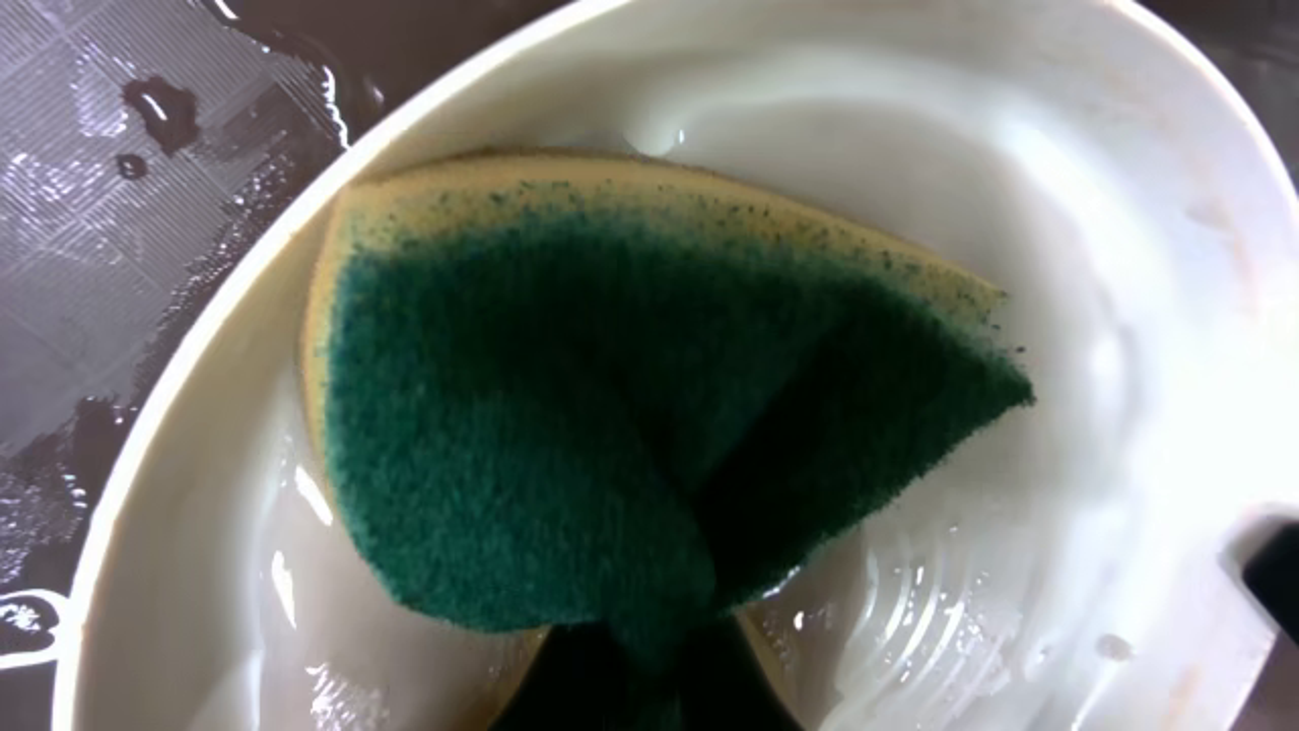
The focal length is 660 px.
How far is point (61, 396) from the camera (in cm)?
7.1
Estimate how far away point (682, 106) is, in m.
0.09
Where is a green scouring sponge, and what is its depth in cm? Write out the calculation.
Location: (642, 366)
Edge pixels: (307, 325), (905, 485)
Size in the image = √((905 - 307)² + (485 - 325)²) = 619 px
Real size ≈ 9.1 cm
Distance from the camera = focal length · real size / size in the image = 660 · 9.1 / 619 = 9.7 cm
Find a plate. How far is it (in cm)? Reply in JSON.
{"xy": [1026, 130], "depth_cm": 10.3}
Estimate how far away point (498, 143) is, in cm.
8.2
